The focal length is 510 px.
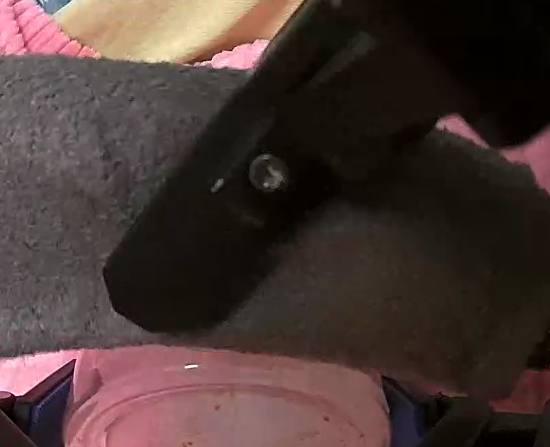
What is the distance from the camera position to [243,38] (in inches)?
19.72

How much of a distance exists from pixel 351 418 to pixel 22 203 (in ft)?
0.276

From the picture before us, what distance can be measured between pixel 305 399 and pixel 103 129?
0.230 feet

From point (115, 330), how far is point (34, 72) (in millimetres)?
57

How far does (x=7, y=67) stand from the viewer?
3.39 inches

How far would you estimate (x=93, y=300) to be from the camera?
0.334 ft

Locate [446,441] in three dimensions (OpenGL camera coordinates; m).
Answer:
(0.031, -0.038, -0.080)

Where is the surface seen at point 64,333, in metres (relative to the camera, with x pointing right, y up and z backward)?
(-0.047, -0.024, -0.103)

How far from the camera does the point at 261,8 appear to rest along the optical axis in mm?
474

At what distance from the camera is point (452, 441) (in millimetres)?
80

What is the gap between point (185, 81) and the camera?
0.299 ft

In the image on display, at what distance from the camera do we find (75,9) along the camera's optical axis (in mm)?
522

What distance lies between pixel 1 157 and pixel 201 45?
1.514 ft

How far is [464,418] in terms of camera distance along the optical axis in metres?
0.088

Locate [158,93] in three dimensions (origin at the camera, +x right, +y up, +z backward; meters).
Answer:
(-0.021, 0.024, -0.090)

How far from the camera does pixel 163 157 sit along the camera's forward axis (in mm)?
92
